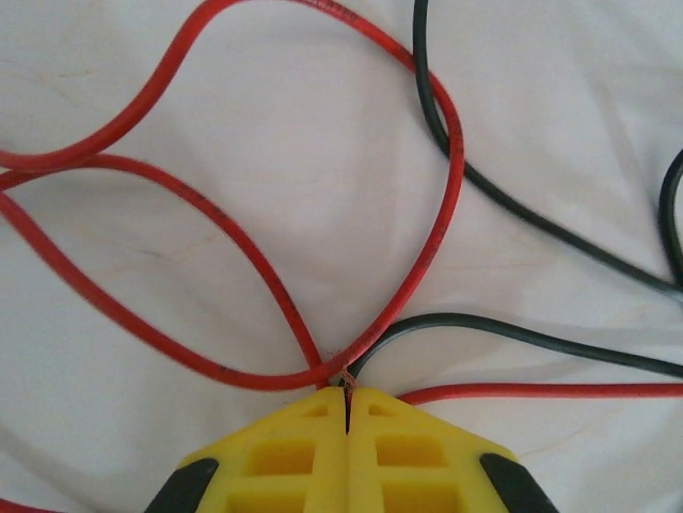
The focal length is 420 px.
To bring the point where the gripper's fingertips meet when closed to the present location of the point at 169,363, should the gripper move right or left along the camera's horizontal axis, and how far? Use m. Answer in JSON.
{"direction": "left", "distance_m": 0.042}

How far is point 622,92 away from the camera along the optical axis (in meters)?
0.106

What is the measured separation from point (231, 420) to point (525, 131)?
100 millimetres

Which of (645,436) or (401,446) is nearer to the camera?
(401,446)

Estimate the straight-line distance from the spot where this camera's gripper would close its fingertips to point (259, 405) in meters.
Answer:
0.021

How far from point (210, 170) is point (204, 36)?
0.108ft

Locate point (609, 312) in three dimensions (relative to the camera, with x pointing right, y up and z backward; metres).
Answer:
(0.066, -0.014, -0.103)

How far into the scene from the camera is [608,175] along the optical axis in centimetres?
10.4

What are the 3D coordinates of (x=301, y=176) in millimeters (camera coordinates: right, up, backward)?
(-10, 19, -101)

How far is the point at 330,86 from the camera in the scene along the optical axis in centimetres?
10.2

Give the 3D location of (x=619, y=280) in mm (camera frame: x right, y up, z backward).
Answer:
(69, -6, -103)

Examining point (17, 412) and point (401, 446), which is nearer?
point (401, 446)

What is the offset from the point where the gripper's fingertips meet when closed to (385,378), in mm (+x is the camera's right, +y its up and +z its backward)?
(9, 6, -6)

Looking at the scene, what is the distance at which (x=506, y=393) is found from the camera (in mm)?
99

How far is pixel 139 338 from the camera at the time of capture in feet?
0.317

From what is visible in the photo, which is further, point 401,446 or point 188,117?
point 188,117

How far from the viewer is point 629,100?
0.106 meters

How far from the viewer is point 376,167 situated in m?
0.102

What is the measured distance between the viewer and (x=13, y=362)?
95 mm

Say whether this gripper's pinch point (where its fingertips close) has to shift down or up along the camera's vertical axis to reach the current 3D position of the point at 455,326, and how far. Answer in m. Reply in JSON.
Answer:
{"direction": "up", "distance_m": 0.018}

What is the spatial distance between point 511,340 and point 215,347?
0.071 m

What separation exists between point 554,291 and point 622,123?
4.6 cm

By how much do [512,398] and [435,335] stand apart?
0.024 metres

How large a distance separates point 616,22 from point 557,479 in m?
0.115

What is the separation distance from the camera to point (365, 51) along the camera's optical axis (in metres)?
0.103
